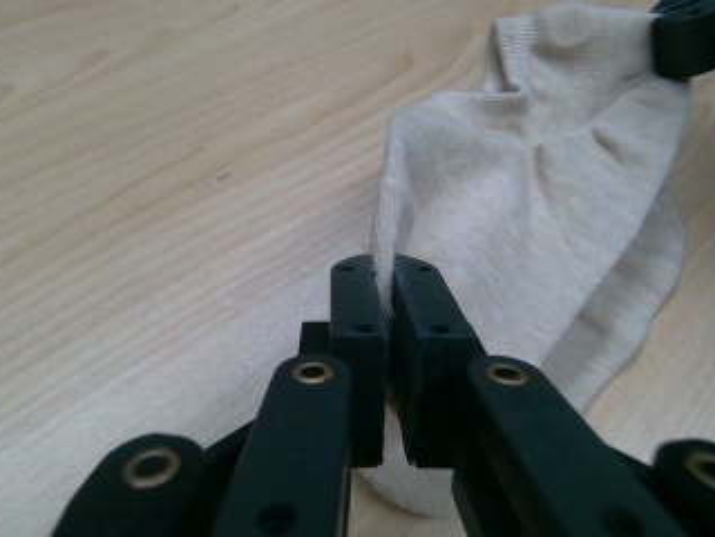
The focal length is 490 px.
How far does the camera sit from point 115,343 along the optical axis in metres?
0.15

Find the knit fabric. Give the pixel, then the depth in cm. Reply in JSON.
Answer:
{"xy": [541, 191], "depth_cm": 14.0}

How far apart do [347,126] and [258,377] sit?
5.09 inches

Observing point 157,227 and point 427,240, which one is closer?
point 427,240

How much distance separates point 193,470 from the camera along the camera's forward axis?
5.6 centimetres

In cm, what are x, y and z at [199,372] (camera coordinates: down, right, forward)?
(3.3, -5.1, 15.2)

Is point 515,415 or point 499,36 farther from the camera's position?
point 499,36

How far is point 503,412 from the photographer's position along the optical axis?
6.2 centimetres

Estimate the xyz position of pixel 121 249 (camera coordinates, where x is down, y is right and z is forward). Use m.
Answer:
(-0.007, -0.088, 0.175)

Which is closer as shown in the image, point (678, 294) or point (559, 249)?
point (559, 249)

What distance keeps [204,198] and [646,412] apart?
177 millimetres

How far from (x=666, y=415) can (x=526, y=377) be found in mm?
127

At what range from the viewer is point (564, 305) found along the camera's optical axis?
0.395 ft

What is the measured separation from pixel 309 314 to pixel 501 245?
7.5cm

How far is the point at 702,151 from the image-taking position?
0.25 meters

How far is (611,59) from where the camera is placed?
0.17 metres

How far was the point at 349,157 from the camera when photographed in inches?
8.54

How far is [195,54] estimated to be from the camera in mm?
251
